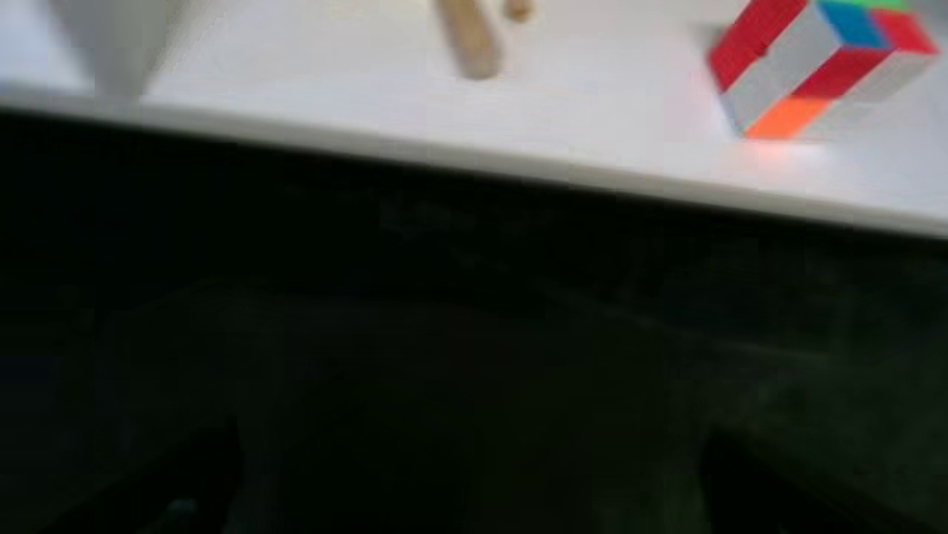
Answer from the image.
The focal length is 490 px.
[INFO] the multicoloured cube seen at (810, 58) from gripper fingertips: 185 millimetres
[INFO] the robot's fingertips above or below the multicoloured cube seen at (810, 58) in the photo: below
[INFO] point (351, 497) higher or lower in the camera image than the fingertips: lower
